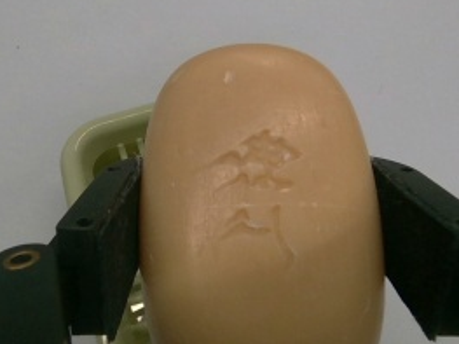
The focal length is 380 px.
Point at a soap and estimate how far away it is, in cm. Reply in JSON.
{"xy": [262, 264], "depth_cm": 7.0}
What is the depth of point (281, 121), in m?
0.08
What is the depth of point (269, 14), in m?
0.24
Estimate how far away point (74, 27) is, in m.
0.23
